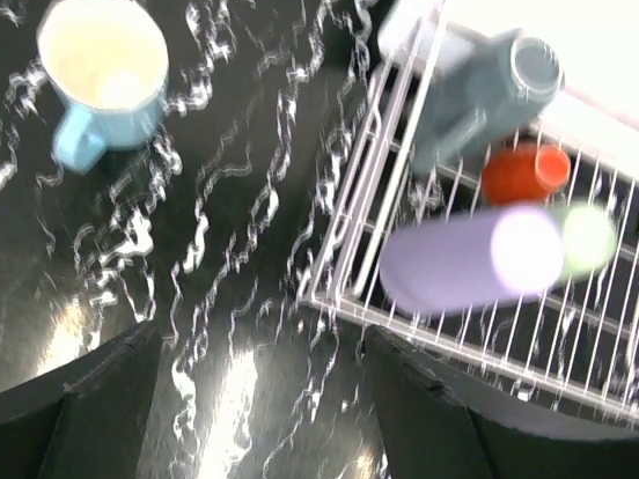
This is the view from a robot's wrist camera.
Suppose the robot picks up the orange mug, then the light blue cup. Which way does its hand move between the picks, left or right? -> left
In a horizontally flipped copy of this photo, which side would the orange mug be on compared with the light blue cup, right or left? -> left
